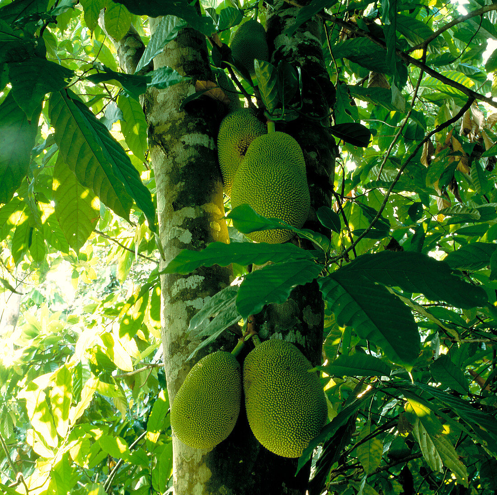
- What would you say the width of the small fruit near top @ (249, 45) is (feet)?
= 0.5
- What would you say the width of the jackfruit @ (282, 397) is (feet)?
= 0.7
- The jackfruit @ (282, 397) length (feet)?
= 1.1
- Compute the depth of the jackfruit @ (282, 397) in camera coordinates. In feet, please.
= 4.6
